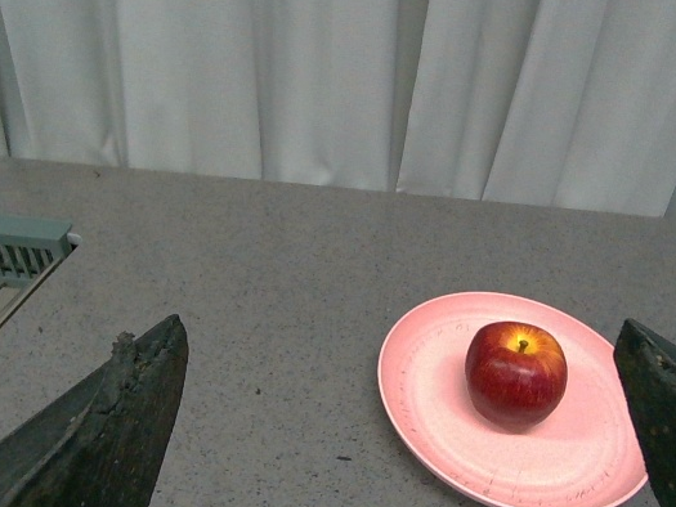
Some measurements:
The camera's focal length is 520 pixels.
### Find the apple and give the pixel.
(x=518, y=372)

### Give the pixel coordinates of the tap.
I don't see the tap anywhere in the frame.

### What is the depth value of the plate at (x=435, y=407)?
I'd say 0.435 m.

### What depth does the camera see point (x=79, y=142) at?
About 0.792 m from the camera.

